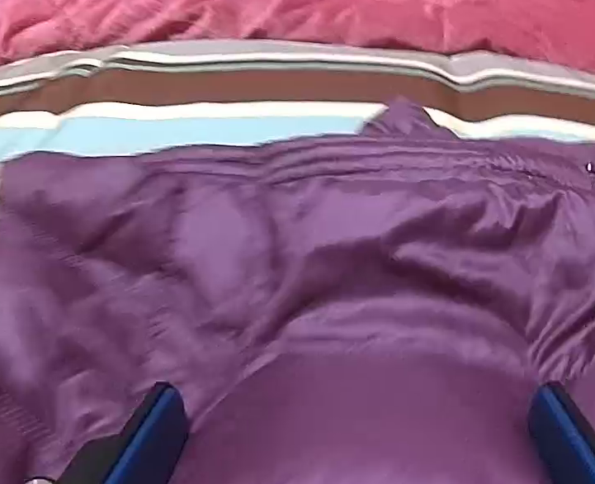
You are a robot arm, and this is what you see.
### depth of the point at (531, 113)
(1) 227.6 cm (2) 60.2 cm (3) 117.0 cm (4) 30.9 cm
4

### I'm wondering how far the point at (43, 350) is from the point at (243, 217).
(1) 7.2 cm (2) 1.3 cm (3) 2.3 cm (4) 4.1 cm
1

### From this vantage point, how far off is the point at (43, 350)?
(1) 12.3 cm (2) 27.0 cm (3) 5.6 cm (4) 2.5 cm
1

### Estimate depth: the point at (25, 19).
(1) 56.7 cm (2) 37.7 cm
1

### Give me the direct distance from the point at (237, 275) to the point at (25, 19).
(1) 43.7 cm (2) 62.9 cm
2

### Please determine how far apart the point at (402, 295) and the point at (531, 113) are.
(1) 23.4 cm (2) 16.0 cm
1

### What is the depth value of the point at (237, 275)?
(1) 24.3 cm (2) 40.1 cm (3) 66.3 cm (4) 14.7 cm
4

